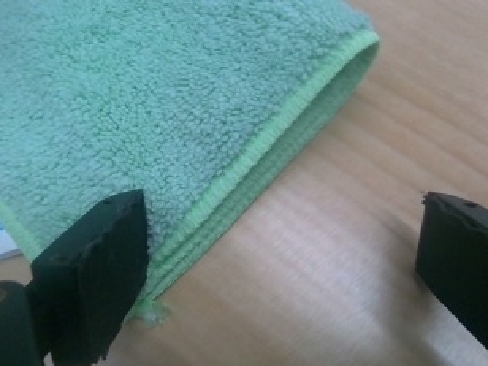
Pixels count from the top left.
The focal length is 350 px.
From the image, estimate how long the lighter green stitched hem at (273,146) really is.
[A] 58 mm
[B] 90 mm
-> B
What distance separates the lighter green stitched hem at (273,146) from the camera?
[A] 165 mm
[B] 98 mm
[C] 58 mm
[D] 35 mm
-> B
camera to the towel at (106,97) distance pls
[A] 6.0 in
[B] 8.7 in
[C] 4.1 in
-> C
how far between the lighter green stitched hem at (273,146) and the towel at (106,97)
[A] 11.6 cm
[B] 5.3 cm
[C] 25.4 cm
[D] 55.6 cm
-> B
